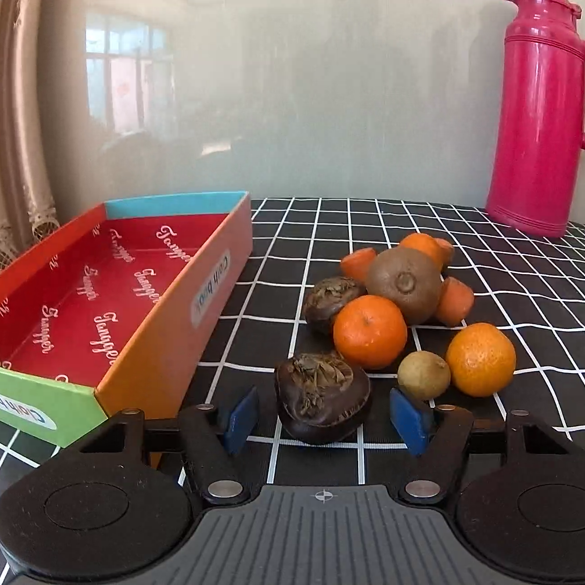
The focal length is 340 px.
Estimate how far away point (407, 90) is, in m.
0.389
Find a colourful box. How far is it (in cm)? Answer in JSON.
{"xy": [100, 321], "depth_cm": 20.1}
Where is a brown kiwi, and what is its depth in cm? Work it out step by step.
Pixel: (403, 275)
Opposite edges: (376, 257), (437, 305)
Size in pixels = √((437 - 376)² + (305 - 257)²) = 78 px
Real size ≈ 4.4 cm
Depth = focal length × real size / size in pixels = 340 × 4.4 / 78 = 19.2 cm
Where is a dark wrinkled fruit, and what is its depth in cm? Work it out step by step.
Pixel: (323, 394)
Opposite edges: (277, 399), (370, 399)
Size in pixels = 370 - 277 = 93 px
Real size ≈ 3.9 cm
Depth = focal length × real size / size in pixels = 340 × 3.9 / 93 = 14.3 cm
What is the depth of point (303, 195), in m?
0.483
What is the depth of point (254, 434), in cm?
14.3
